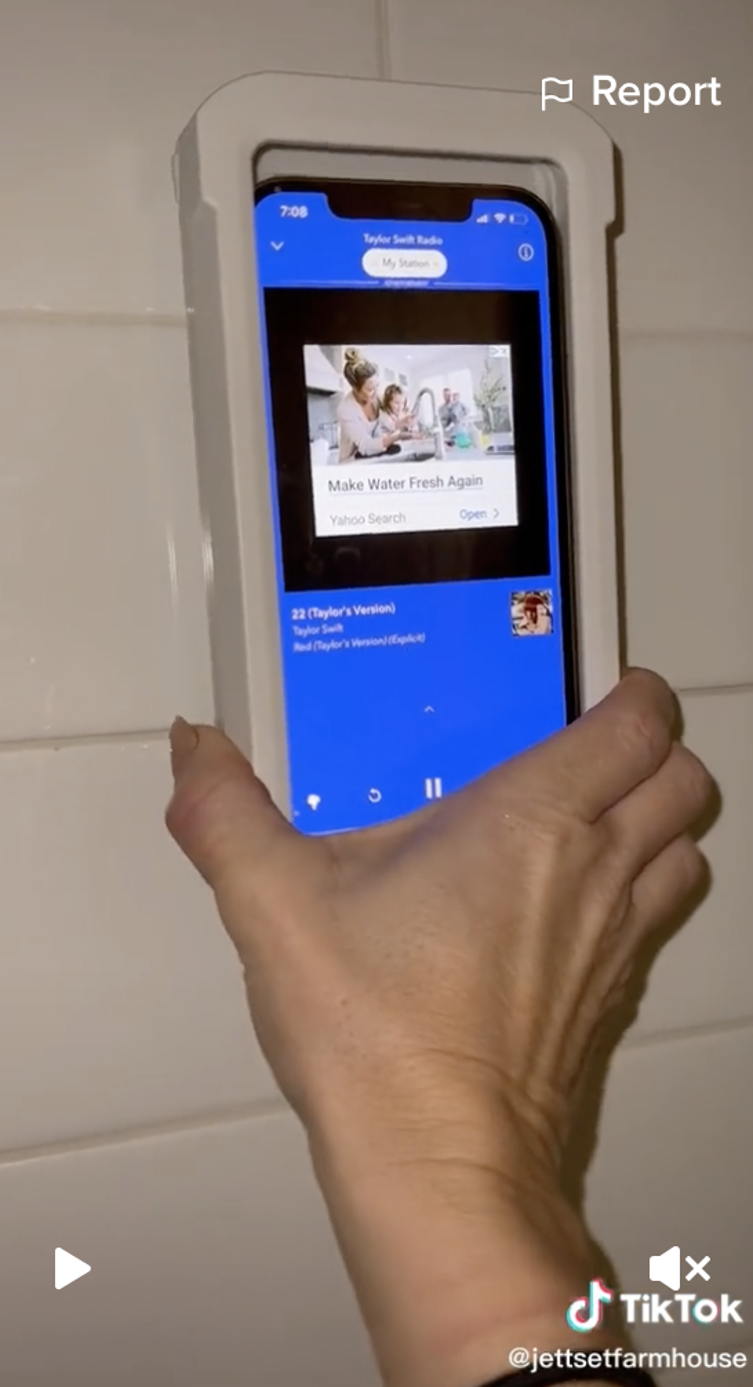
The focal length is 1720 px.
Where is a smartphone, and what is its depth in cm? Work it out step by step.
Position in the image: (415, 488)
Opposite edges: (410, 184), (421, 804)
Span in the image = sqrt((421 - 410)^2 + (804 - 184)^2) = 620 px
Real span ≈ 13.4 cm
Depth = focal length * real span / span in the image = 1720 * 13.4 / 620 = 37.2 cm
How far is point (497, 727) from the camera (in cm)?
37.7
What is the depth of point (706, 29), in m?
0.423
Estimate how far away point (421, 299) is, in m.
0.369
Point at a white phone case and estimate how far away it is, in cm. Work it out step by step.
Position in the image: (235, 350)
Opposite edges: (284, 811), (413, 83)
Span in the image = sqrt((413 - 284)^2 + (811 - 83)^2) = 739 px
Real span ≈ 15.6 cm
Depth = focal length * real span / span in the image = 1720 * 15.6 / 739 = 36.3 cm
